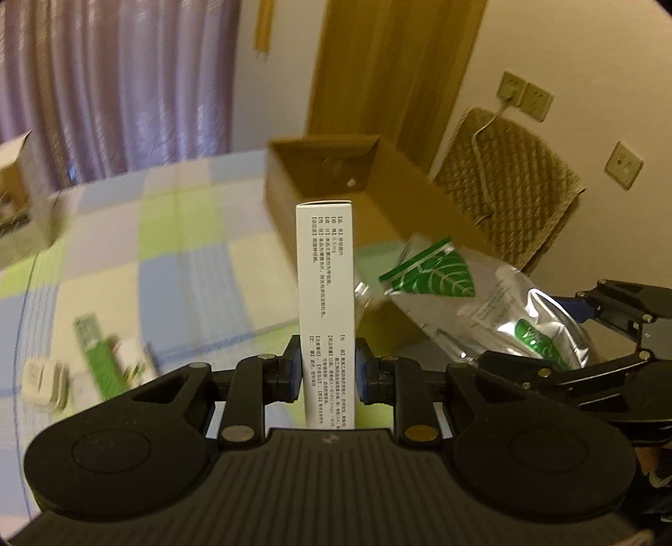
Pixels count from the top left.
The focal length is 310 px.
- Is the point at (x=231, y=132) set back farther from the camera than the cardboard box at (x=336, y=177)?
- Yes
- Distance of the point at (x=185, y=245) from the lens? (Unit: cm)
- About 45.0 centimeters
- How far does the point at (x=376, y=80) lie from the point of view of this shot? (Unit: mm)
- About 688 millimeters
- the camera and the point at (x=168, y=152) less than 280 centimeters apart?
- Yes
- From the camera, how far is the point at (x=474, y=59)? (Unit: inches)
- About 28.7 inches
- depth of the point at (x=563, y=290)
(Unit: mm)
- About 699 millimeters
